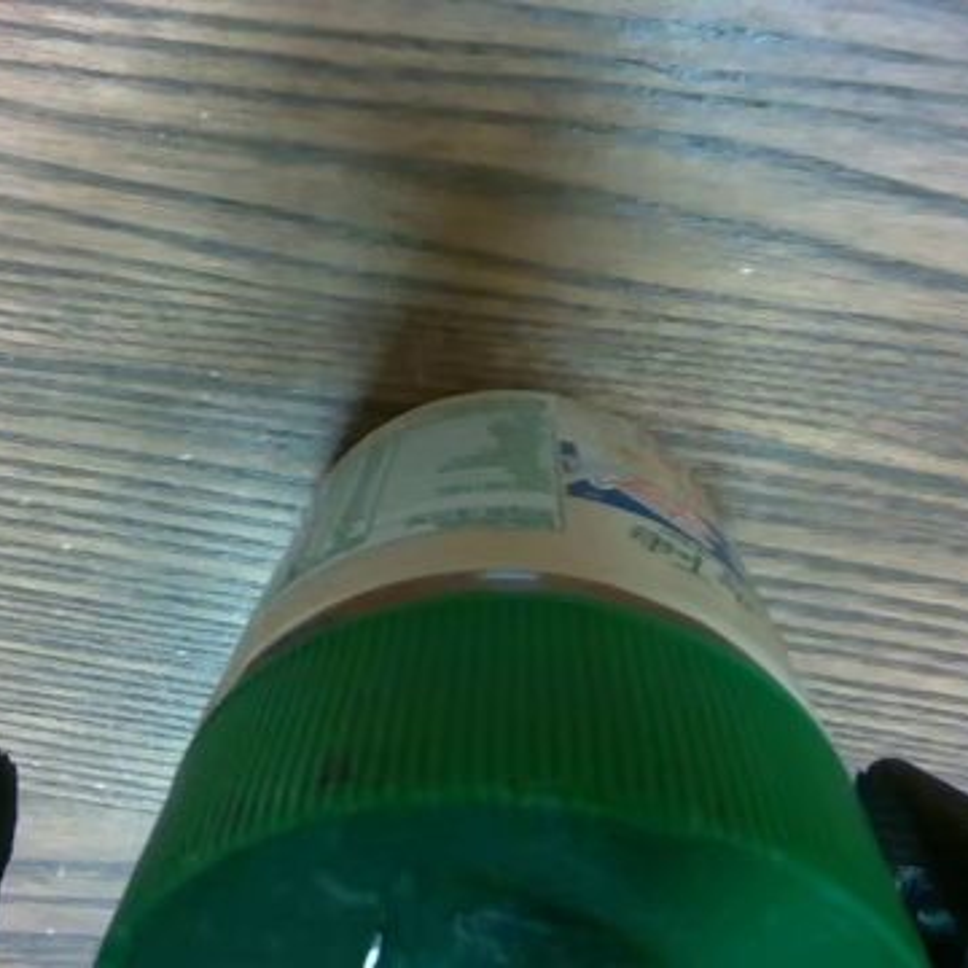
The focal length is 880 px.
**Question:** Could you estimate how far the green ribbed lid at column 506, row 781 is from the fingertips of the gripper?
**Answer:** roughly 4.0 centimetres

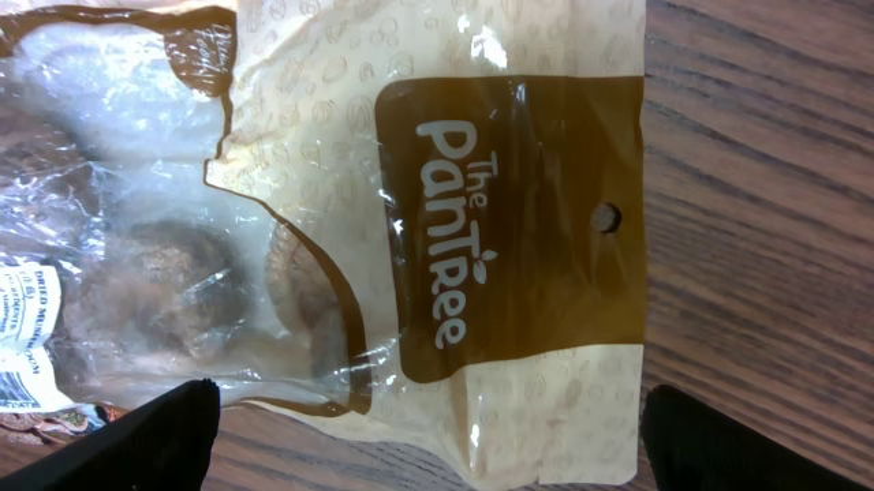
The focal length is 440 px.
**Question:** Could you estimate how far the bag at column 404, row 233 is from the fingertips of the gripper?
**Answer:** roughly 3.7 centimetres

